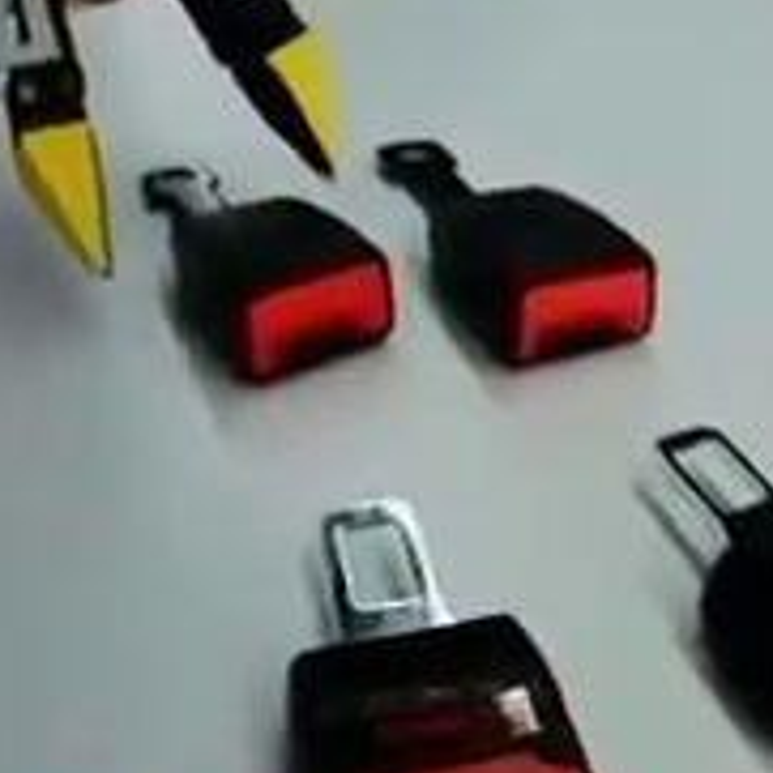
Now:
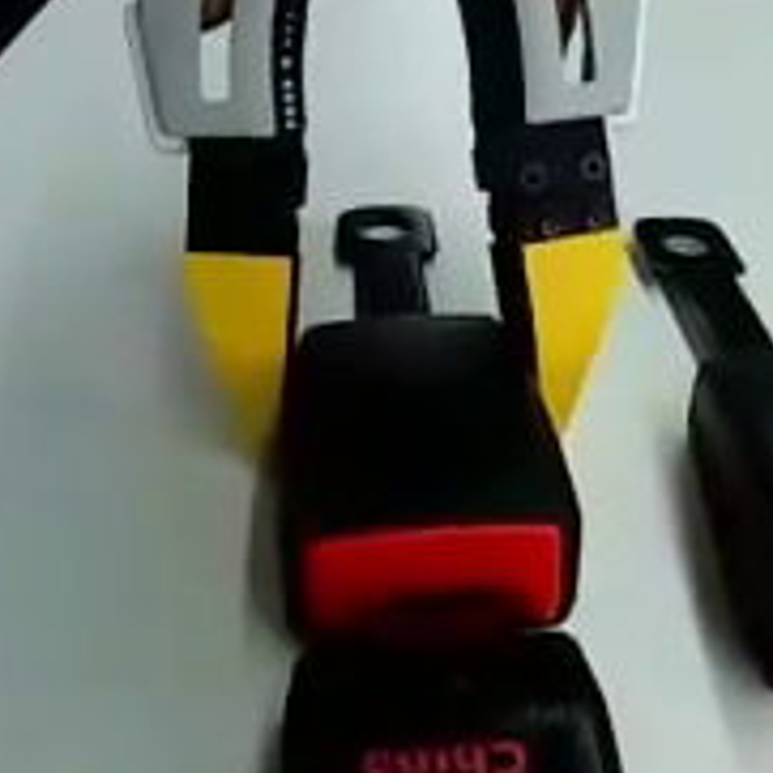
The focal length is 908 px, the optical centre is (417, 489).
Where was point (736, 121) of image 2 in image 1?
[446, 75]
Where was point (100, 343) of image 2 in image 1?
[13, 286]
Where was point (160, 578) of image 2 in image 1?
[102, 395]
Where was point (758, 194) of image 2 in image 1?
[466, 120]
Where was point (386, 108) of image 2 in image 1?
[178, 111]
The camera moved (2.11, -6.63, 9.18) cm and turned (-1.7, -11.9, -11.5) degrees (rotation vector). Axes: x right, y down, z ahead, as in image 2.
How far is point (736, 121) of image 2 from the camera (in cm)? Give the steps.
Match in image 1: (446, 75)
Lens distortion: too large to triangulate
Depth by eye ~ 32.8 cm
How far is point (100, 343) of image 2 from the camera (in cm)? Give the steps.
Match in image 1: (13, 286)
Lens distortion: too large to triangulate
Depth by eye ~ 23.3 cm
